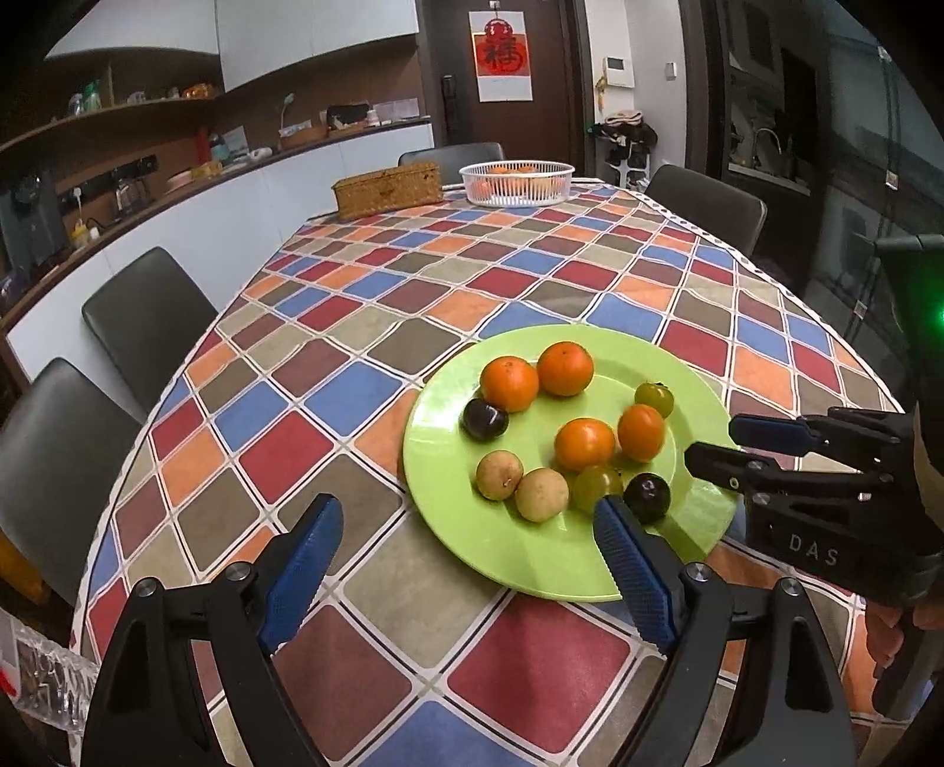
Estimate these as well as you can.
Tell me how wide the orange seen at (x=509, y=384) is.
0.039 m
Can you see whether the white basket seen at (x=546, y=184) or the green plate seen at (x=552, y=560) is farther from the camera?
The white basket
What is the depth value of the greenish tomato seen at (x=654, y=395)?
0.218 m
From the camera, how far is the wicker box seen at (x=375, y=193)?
0.722 m
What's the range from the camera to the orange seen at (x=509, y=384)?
0.234 m
